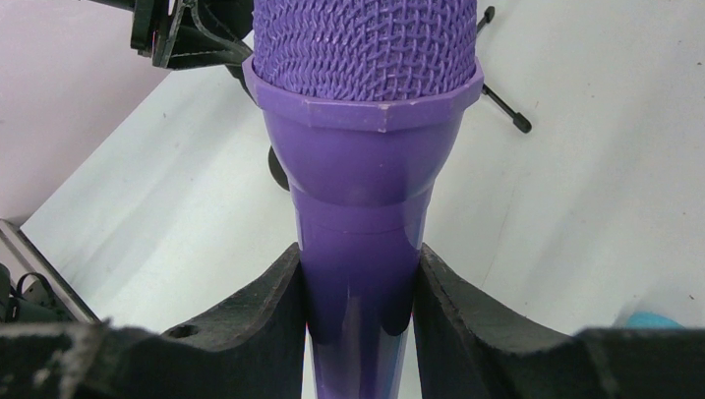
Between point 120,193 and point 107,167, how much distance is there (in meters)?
0.079

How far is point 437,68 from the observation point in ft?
0.240

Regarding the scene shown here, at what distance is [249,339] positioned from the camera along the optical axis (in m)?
0.067

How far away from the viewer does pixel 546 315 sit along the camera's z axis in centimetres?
34.6

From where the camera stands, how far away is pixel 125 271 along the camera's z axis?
1.789 feet

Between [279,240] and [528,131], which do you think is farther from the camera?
[279,240]

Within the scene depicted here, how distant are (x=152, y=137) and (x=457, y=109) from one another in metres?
0.700

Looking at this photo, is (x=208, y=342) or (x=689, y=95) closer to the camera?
(x=208, y=342)

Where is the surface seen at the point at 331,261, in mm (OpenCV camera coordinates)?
(-5, 15, 102)

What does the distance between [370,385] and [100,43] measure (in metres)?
0.810

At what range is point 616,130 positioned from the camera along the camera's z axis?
41.2 centimetres

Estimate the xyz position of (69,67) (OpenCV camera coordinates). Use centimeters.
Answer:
(-47.1, -22.0, 70.9)

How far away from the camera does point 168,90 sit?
0.744 metres

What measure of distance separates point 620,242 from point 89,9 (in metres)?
0.825

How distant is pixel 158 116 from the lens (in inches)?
28.02

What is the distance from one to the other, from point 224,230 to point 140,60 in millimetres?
464

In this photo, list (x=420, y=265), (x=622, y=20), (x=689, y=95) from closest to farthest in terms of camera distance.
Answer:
1. (x=420, y=265)
2. (x=689, y=95)
3. (x=622, y=20)

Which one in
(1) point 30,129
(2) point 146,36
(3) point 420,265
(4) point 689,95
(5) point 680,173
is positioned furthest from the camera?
(1) point 30,129

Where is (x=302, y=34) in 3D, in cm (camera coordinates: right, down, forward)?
(-0.9, -2.8, 7.3)

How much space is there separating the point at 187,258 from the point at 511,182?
386 mm

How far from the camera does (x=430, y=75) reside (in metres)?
0.073

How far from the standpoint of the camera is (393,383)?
141 millimetres

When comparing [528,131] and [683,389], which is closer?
[683,389]
